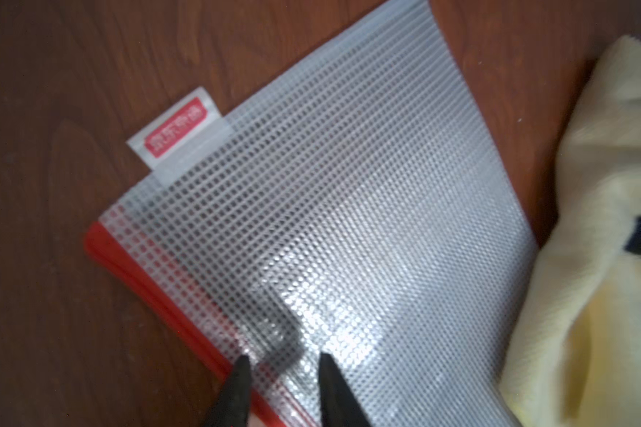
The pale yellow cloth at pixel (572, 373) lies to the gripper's right.
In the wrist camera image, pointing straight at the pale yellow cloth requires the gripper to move down.
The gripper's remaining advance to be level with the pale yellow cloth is three centimetres.
